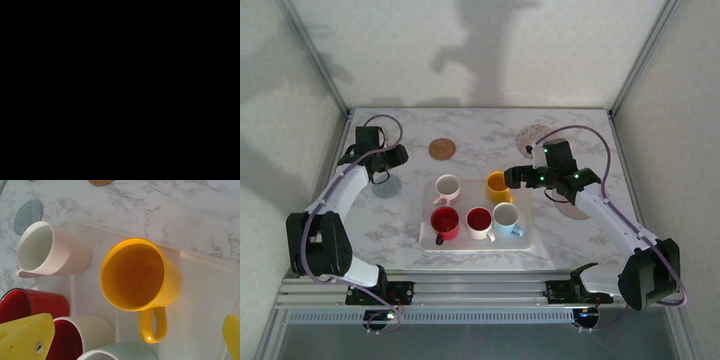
> how far do the fingers have to go forward to get to the tray at (207, 295)
Use mm.
127 millimeters
> Would you say the tray at (207, 295) is left or right of the gripper?
right
